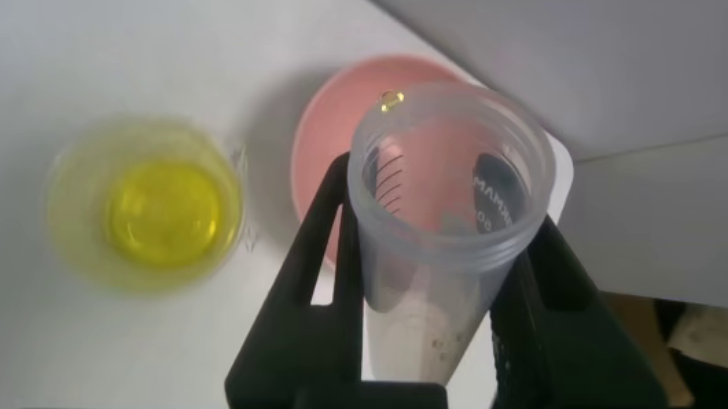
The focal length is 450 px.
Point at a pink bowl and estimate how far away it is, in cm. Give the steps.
Position in the image: (352, 91)
Opposite edges: (291, 168), (422, 57)
Span in pixels = √((422 - 291)² + (168 - 57)²) = 172 px
Real span ≈ 11.0 cm
Distance from the camera = focal length × real span / span in pixels = 450 × 11.0 / 172 = 28.8 cm
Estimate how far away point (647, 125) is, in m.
0.350
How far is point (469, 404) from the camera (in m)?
0.355
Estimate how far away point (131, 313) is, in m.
0.271
